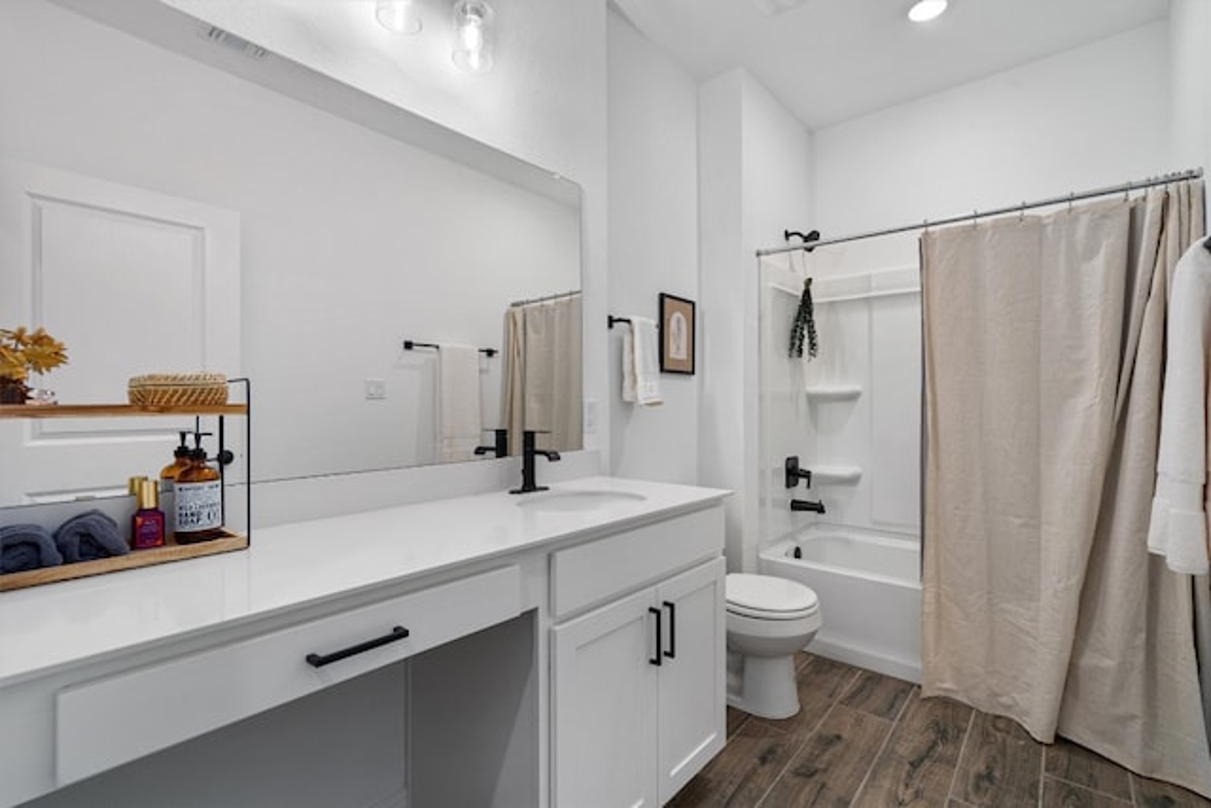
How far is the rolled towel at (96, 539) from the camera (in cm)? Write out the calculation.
Edge pixels: (56, 548), (119, 527)
Physical span: about 10.9 cm
Span in the image = sqrt((119 - 56)^2 + (548 - 527)^2) = 66 px
Focal length: about 560 px
Depth = focal length * physical span / span in the image = 560 * 10.9 / 66 = 92.5 cm
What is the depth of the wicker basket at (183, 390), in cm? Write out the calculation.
Edge pixels: (127, 391), (228, 389)
Physical span: about 18.3 cm
Span in the image = sqrt((228 - 127)^2 + (391 - 389)^2) = 101 px
Depth = focal length * physical span / span in the image = 560 * 18.3 / 101 = 101.5 cm
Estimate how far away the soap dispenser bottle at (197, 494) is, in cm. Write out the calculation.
Edge pixels: (198, 432), (198, 541)
Physical span: about 20.5 cm
Span in the image = 541 - 432 = 109 px
Depth = focal length * physical span / span in the image = 560 * 20.5 / 109 = 105.3 cm
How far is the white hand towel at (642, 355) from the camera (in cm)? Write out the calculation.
Edge pixels: (642, 317), (642, 405)
Physical span: about 33.8 cm
Span in the image = 405 - 317 = 88 px
Depth = focal length * physical span / span in the image = 560 * 33.8 / 88 = 215.1 cm
